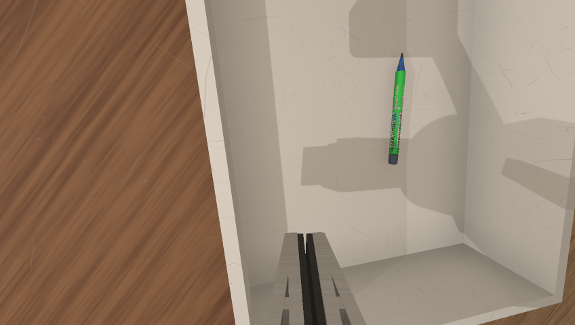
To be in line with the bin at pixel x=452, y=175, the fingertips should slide 15 centimeters right.
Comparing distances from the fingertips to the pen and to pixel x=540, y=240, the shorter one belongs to the pen.
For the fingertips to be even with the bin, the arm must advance 14 centimeters.
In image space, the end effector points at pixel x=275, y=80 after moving up.
